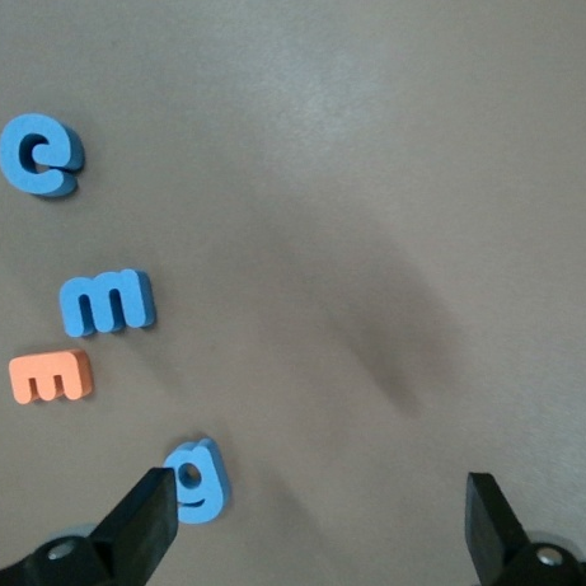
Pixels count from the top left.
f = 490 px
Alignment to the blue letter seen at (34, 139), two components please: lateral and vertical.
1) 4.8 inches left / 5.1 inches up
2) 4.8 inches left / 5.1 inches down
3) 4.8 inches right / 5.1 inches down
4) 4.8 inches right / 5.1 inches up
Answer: 1)
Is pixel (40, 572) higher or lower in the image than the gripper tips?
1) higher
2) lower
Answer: 2)
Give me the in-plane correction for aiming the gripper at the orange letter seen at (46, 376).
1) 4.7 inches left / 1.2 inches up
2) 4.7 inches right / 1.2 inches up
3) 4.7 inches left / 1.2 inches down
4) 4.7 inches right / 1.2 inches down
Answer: 1)
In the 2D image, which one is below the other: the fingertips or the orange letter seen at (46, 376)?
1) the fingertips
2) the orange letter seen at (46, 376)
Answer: 1)
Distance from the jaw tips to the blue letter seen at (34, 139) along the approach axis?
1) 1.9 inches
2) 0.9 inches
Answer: 1)
